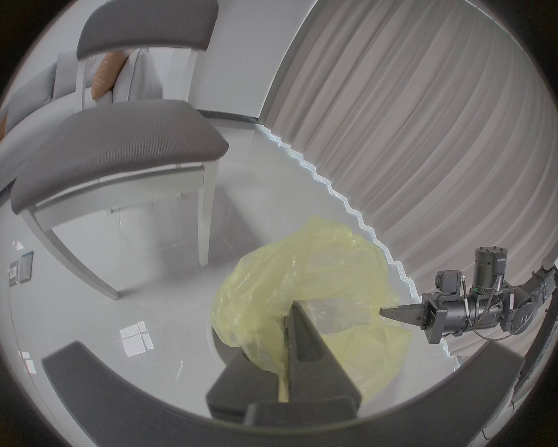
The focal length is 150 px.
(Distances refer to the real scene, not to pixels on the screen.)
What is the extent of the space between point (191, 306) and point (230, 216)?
16.46 inches

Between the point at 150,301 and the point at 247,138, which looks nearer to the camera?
the point at 150,301

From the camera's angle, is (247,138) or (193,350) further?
(247,138)

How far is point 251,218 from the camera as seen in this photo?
73.5 cm

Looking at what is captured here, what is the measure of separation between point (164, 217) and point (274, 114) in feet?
5.616

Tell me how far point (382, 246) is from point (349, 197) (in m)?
0.509

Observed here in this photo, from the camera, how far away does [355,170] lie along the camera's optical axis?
3.723ft

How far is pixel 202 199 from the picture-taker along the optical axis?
28.4 centimetres

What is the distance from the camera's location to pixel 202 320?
15.28 inches

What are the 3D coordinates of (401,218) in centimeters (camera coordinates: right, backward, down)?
(92.4, -94.5, -5.0)

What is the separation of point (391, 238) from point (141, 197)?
4.682ft

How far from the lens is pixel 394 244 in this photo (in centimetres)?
104.6

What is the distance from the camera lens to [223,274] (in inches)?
20.09

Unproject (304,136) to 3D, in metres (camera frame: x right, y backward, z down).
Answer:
(0.253, -1.392, -0.908)

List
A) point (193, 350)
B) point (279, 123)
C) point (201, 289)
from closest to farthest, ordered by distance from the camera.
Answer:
point (193, 350) → point (201, 289) → point (279, 123)

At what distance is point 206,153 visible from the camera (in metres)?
0.188

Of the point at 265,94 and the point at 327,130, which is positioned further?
the point at 265,94

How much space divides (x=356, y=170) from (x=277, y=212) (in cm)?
81.4

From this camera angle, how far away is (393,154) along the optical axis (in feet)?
2.869

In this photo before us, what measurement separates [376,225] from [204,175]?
131.8 centimetres

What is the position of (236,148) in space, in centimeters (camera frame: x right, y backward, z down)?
(-35.6, -114.8, -64.0)

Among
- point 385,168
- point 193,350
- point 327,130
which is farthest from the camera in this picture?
point 327,130

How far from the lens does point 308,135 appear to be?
1.379 m
